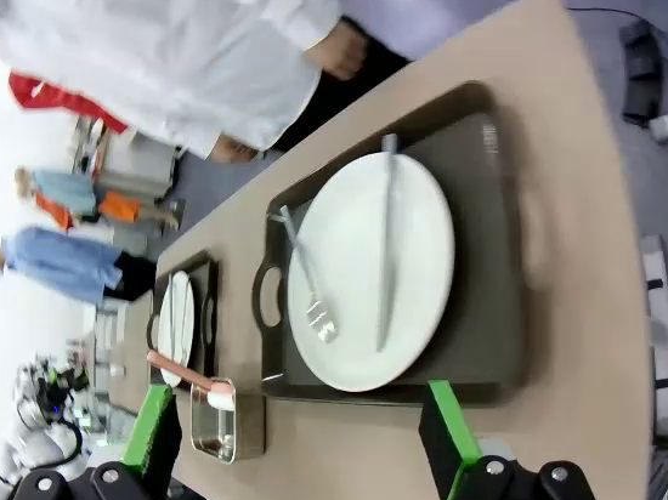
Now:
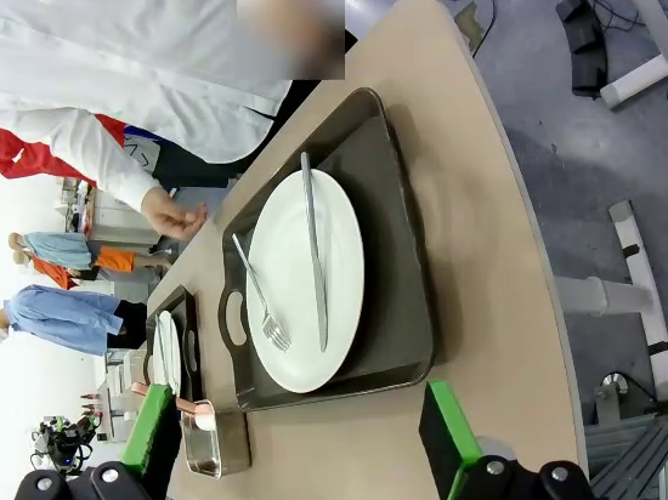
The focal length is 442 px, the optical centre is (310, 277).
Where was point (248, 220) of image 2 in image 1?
[302, 194]
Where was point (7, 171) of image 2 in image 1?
[26, 101]
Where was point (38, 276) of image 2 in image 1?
[39, 213]
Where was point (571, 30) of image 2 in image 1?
[631, 57]
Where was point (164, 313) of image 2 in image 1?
[179, 275]
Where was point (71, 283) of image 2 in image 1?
[70, 225]
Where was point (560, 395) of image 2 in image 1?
[642, 438]
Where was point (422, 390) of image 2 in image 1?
[492, 410]
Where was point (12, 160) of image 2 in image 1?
[32, 91]
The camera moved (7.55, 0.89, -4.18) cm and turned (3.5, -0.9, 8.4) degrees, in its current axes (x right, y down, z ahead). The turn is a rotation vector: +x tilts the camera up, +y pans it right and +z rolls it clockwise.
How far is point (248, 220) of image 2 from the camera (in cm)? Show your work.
Same point in image 1: (302, 194)
Lens distortion: small
Without the rotation = (302, 194) rotated by (-3.5, 0.9, -8.4) degrees = (299, 223)
Shift in x = 299 - 248 = 51 px
Pixels from centre = 299 - 310 = -11 px
Depth = (focal length · move right - pixels from centre · move ahead) / shift = (442 · 7.55 - (-11) · (-4.18)) / 51 = (3337.1 - 45.98) / 51 = 3291.12 / 51 = 64.5 cm
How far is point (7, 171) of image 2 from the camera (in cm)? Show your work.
Same point in image 1: (26, 101)
Lens distortion: too large to triangulate
Estimated depth ≈ 201.7 cm
